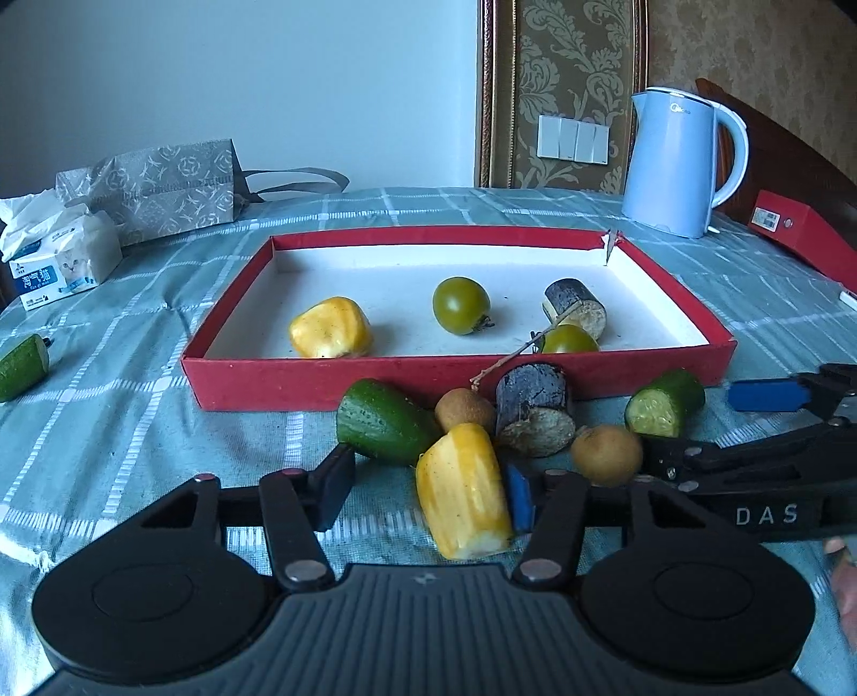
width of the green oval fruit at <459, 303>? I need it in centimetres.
3.5 cm
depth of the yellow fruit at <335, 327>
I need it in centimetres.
21.3 cm
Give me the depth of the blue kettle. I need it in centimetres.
49.1 cm
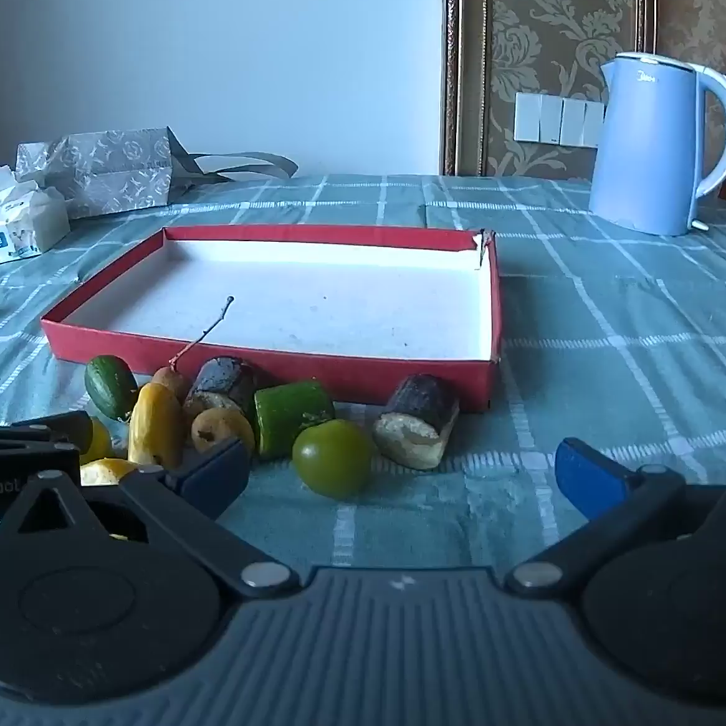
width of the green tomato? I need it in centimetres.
3.5 cm
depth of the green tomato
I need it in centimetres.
19.1 cm
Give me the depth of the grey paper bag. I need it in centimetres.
55.6 cm
